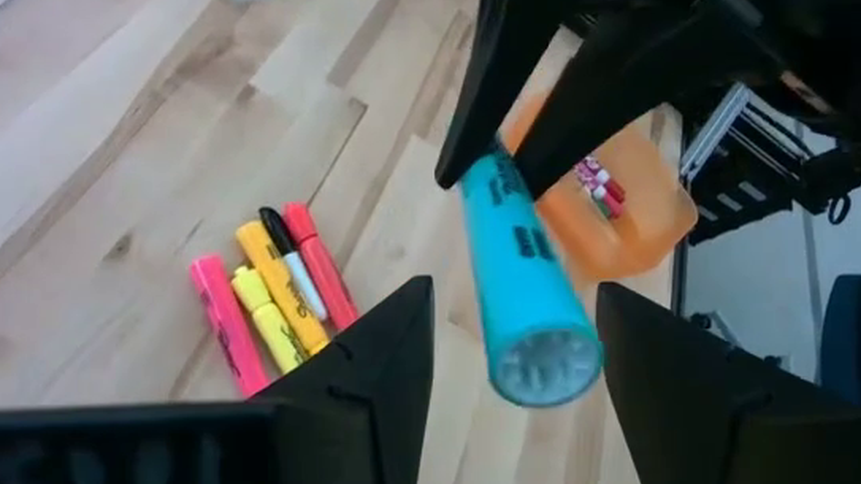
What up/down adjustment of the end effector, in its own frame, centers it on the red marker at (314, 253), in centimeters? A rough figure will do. down: 9 centimeters
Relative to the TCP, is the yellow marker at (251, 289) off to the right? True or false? false
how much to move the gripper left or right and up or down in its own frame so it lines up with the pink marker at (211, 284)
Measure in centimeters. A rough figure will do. left: 17 centimeters / down: 9 centimeters
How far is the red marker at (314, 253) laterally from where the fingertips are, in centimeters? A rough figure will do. left: 12 centimeters
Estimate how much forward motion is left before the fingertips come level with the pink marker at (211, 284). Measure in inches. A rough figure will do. 7 inches
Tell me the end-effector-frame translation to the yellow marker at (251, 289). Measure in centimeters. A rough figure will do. left: 15 centimeters / down: 10 centimeters / forward: 19 centimeters
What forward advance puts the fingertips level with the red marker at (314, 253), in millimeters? 227 millimeters
